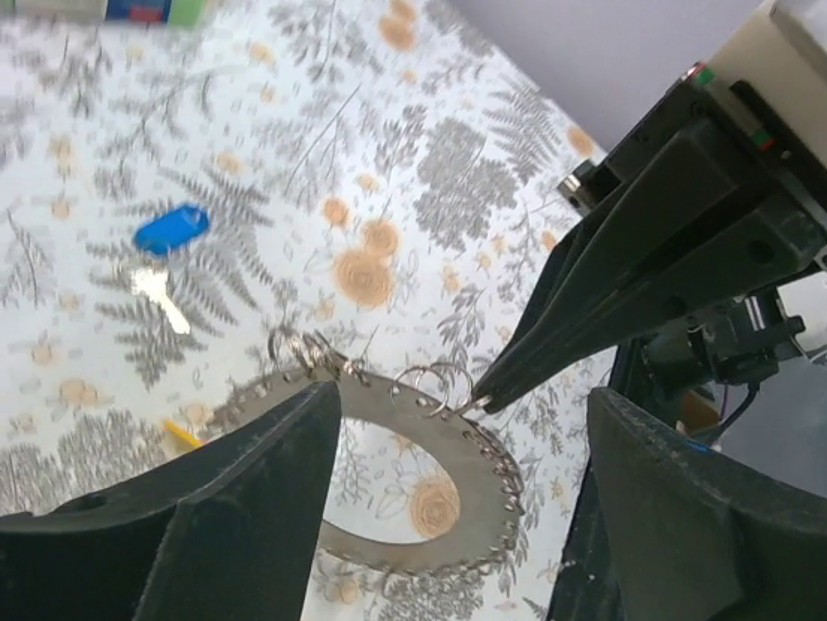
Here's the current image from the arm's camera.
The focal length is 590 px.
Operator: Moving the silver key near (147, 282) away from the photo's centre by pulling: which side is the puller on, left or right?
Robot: left
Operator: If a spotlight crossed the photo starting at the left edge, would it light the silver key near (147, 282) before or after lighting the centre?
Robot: before
